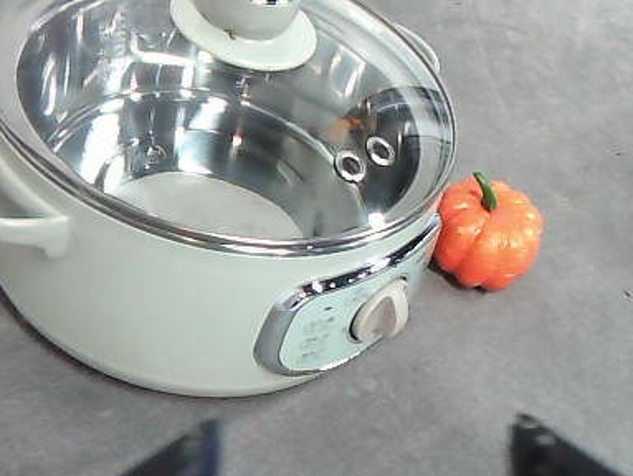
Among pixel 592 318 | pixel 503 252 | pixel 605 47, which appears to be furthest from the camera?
pixel 605 47

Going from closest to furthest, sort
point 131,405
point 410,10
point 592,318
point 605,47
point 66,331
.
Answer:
point 66,331
point 131,405
point 592,318
point 410,10
point 605,47

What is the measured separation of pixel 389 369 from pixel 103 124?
0.732 feet

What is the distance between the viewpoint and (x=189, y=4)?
0.363m

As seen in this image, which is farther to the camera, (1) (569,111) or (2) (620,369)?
(1) (569,111)

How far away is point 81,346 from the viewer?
380 mm

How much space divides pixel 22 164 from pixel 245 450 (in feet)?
0.600

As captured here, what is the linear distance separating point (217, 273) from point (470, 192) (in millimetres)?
248

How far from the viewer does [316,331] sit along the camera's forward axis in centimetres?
35.6

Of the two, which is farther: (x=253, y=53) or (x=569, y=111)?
(x=569, y=111)

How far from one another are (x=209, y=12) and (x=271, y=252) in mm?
116

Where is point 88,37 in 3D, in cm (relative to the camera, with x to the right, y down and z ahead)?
(-12.2, -10.8, 42.5)

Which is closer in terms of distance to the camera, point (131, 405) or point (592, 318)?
point (131, 405)

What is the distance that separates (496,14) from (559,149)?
0.720 ft

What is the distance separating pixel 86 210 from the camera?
0.319 m

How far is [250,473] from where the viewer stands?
392 mm

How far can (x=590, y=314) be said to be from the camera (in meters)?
0.534

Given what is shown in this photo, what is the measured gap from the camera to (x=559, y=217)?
0.604m

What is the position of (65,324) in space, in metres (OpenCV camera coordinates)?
(-0.122, 0.043, 0.375)

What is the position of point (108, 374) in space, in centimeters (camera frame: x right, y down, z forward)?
(-10.8, 7.1, 39.4)

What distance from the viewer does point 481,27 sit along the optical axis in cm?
79.2

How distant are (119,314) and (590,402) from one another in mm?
305

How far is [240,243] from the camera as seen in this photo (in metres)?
0.314
